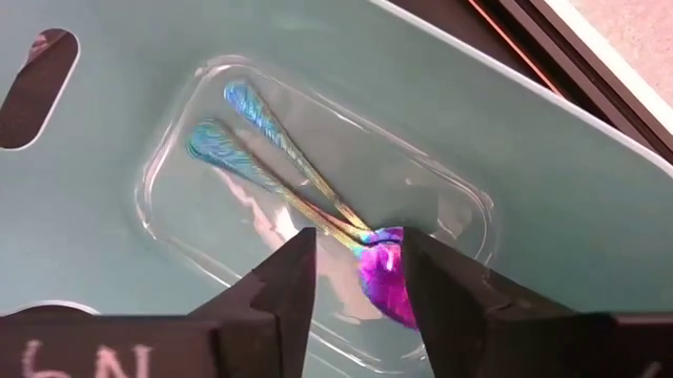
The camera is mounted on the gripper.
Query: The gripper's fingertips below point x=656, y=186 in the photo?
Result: yes
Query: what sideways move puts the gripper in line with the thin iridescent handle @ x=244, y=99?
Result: left by 7.2 cm
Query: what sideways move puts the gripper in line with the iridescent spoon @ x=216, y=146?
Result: left by 9.3 cm
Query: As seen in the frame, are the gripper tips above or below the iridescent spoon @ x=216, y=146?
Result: below
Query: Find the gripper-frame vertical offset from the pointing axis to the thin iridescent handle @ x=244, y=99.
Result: up by 2.9 cm
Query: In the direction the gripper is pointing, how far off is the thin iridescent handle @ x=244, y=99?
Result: 14.3 cm
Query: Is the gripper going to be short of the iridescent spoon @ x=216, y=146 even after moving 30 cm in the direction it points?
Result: no
